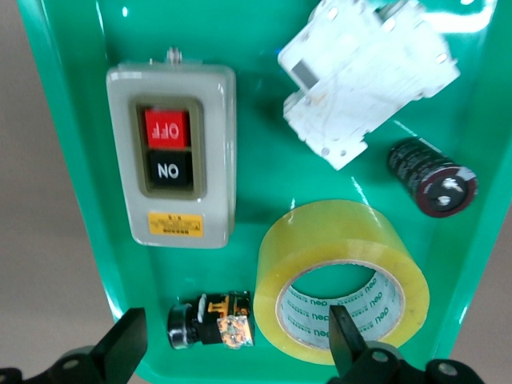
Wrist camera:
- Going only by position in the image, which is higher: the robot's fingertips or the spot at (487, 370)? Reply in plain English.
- In the image, the robot's fingertips appear higher than the spot at (487, 370).
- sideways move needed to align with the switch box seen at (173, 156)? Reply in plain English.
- My estimate is 32 mm left.
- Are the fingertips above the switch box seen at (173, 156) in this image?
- No.
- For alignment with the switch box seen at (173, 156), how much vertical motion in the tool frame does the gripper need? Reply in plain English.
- 82 mm up relative to the gripper axis.
